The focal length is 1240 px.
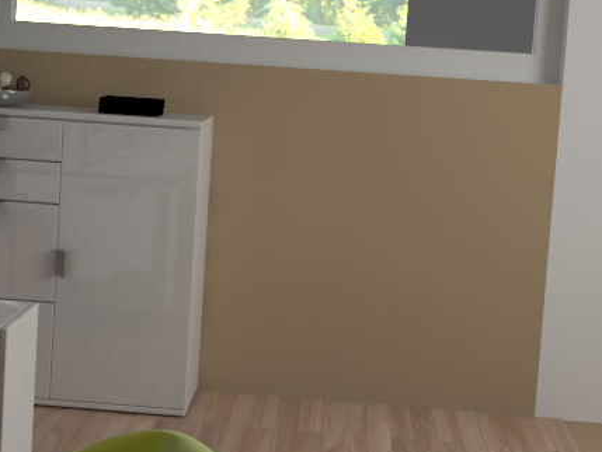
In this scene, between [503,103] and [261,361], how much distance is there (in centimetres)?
139

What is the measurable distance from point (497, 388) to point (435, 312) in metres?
0.39

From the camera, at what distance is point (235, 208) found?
4.85m

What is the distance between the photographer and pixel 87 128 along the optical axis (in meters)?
4.45

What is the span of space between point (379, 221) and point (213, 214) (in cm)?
65

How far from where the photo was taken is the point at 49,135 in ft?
14.6

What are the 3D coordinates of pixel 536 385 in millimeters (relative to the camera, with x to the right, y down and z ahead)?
(924, 620, 4910)

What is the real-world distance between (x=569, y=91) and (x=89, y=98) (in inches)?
73.2

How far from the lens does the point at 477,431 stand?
469 cm

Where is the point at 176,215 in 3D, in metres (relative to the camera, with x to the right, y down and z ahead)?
(-0.45, -0.04, 4.48)

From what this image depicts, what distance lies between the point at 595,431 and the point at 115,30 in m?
2.43

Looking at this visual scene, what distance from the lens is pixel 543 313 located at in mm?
4866

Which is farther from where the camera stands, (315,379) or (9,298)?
(315,379)

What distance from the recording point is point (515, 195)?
4798mm

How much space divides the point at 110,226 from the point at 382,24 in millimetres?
1331

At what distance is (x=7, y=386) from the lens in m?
3.06

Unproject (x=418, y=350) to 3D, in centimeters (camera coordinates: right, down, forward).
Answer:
(46, 48, 491)

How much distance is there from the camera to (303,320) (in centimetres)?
491

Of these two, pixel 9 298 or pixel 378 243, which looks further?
pixel 378 243

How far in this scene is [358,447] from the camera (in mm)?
4424
